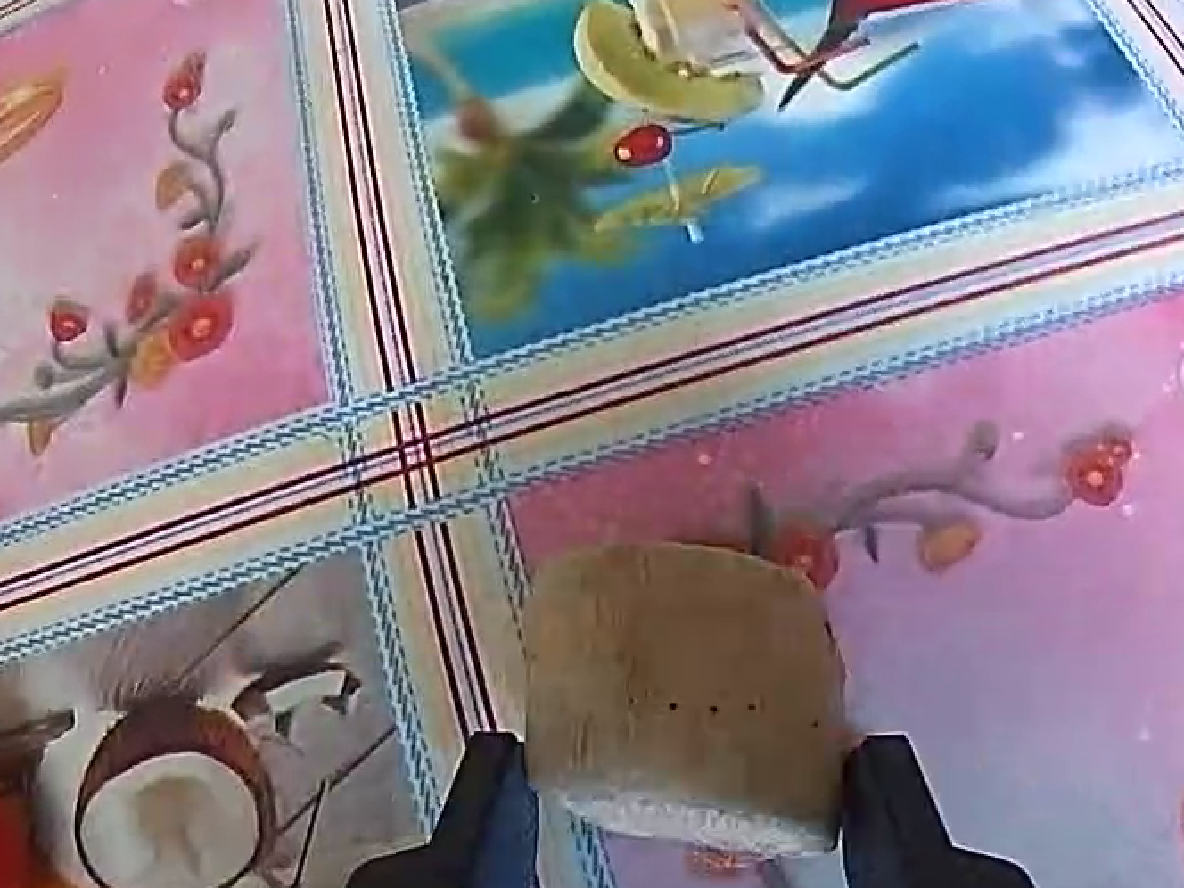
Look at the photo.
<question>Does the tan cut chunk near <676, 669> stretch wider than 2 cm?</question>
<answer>Yes</answer>
